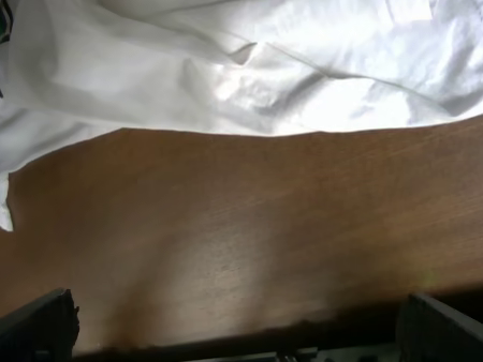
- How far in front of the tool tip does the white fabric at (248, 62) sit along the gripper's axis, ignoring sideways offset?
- 8 inches
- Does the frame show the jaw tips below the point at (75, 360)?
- no
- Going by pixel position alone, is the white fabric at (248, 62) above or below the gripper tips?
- above
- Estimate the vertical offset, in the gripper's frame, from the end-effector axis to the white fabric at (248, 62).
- 2 inches up
